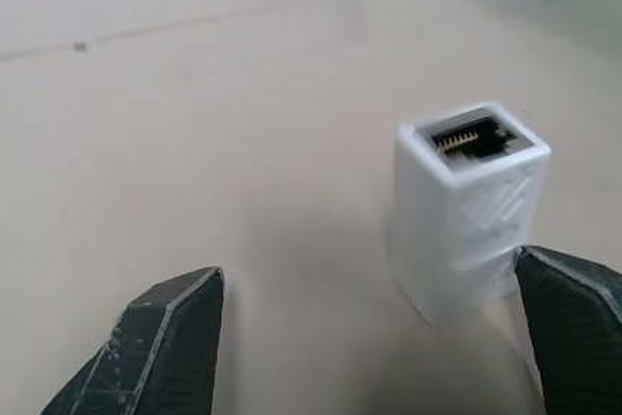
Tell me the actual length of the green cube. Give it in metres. not in this picture
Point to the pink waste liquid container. not found
